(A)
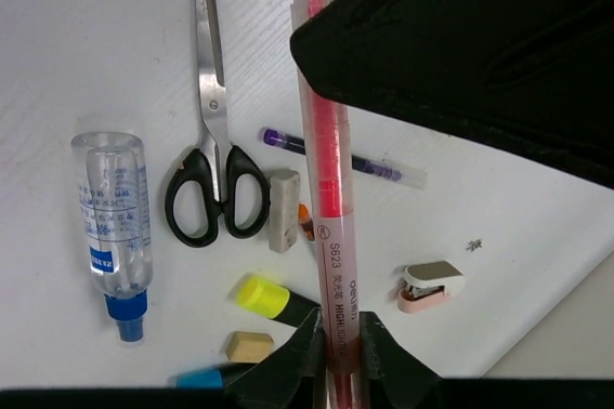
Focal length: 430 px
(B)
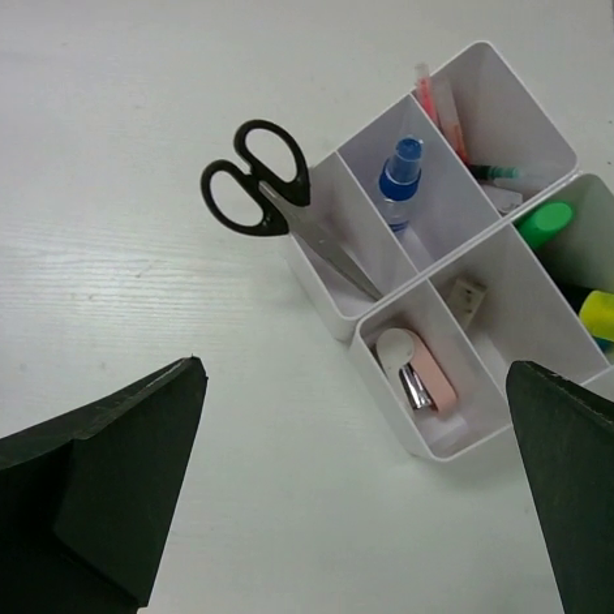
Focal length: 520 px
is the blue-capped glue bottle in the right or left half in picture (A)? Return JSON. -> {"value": "left"}
